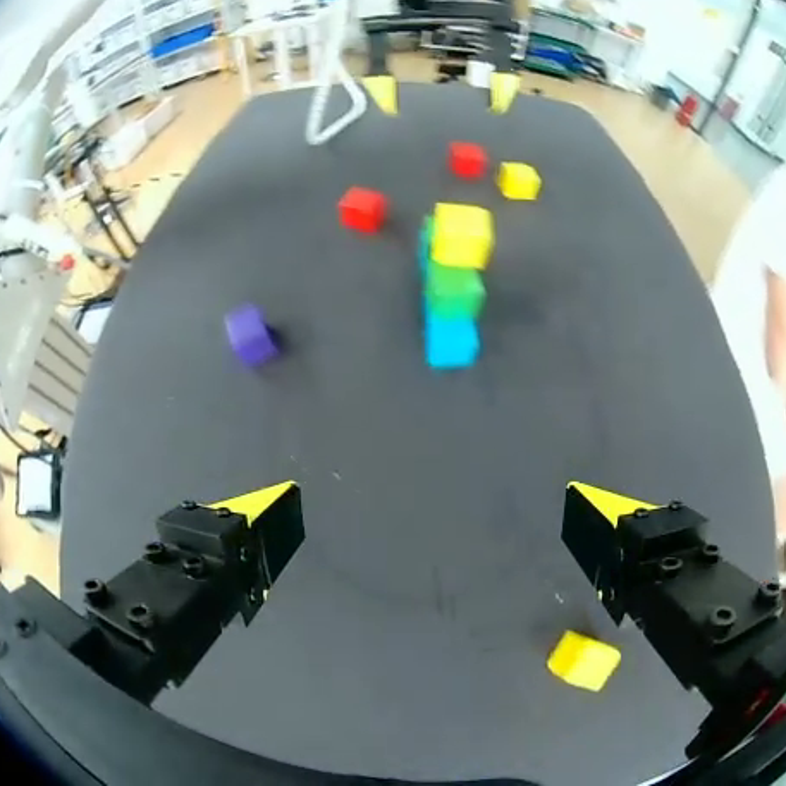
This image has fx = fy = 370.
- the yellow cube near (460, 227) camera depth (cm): 21.5
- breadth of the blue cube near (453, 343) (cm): 3.6
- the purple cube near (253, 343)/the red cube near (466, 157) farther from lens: red cube
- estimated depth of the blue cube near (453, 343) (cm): 24.8
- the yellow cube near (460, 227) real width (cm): 3.6
